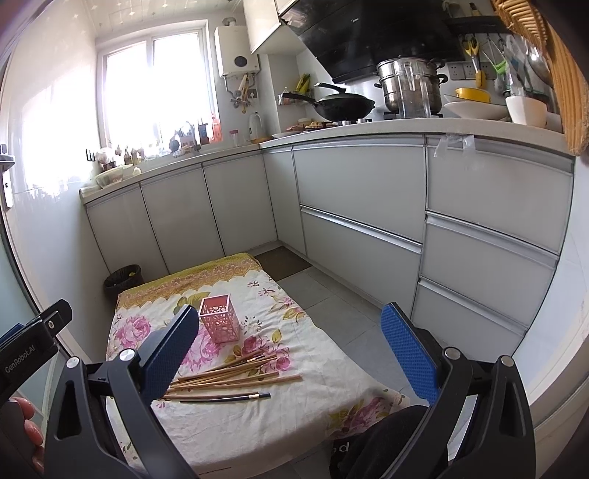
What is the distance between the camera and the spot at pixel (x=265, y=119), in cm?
174.6

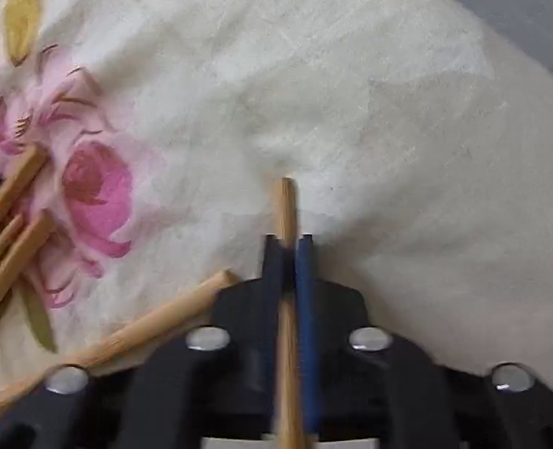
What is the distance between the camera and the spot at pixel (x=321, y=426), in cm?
7.2

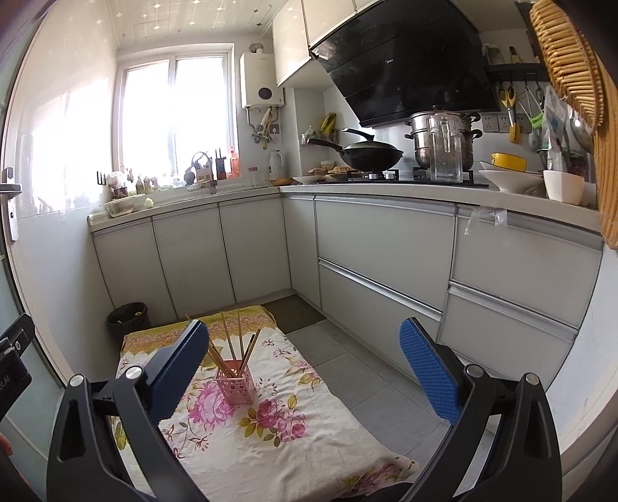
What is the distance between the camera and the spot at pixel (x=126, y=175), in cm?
139.6

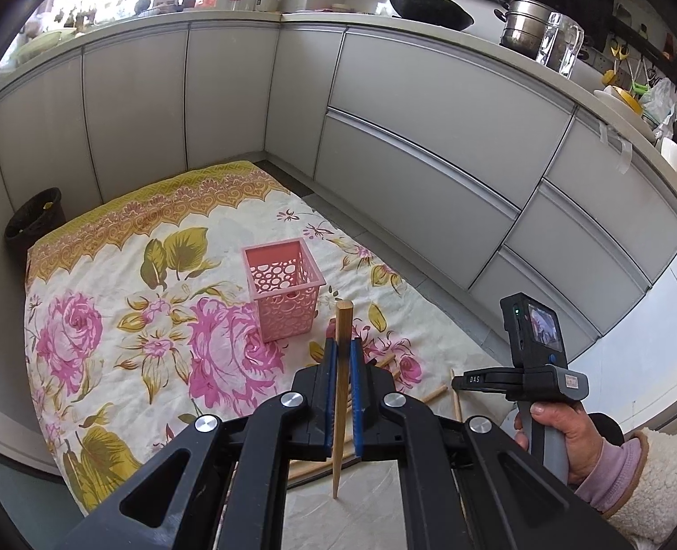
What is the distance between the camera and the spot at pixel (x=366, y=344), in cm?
35.8

